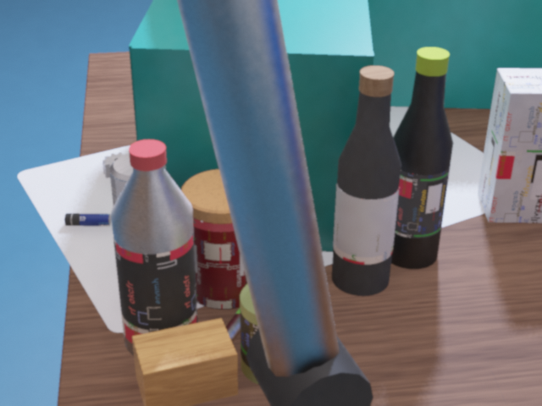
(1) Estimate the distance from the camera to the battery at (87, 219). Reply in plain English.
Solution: The distance between the lens and the battery at (87, 219) is 96.2 centimeters.
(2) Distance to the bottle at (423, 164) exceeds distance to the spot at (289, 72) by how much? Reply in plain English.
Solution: The depth offset of the bottle at (423, 164) relative to the spot at (289, 72) is 38.5 centimeters.
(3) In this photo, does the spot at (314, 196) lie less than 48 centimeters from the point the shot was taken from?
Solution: No.
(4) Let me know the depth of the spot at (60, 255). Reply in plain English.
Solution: Seen from the camera, the spot at (60, 255) lies at a depth of 231.3 centimeters.
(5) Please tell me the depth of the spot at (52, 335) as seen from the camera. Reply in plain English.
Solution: From where the picture was taken, the spot at (52, 335) is about 203.6 centimeters away.
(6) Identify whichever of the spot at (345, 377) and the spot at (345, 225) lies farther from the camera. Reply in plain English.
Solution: When the spot at (345, 377) and the spot at (345, 225) are compared by camera distance, the farther is the spot at (345, 225).
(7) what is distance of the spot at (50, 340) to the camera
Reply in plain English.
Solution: The range from the camera to the spot at (50, 340) is 202.1 centimeters.
